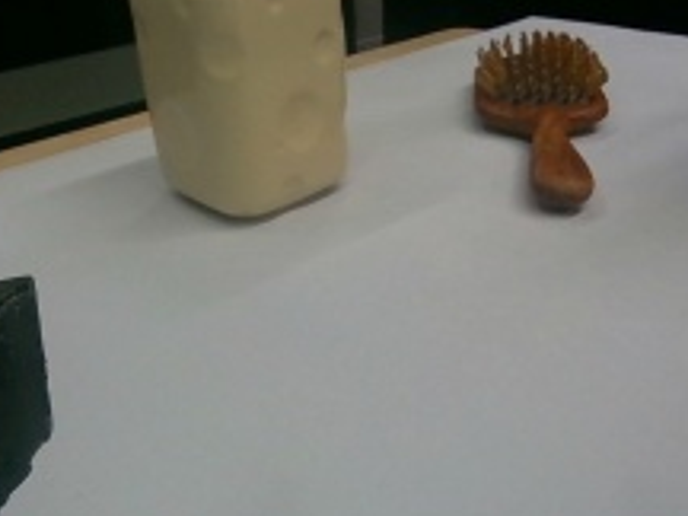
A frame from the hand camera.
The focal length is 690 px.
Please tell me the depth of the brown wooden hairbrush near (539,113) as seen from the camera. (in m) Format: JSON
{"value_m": 0.422}
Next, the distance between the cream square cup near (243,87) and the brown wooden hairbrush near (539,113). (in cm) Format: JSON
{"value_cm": 19.9}
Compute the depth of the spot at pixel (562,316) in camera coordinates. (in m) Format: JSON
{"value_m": 0.266}
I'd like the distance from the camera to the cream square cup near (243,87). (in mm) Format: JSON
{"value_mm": 307}
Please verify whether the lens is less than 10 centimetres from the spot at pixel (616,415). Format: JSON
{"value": false}
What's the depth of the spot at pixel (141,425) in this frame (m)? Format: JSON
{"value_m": 0.220}
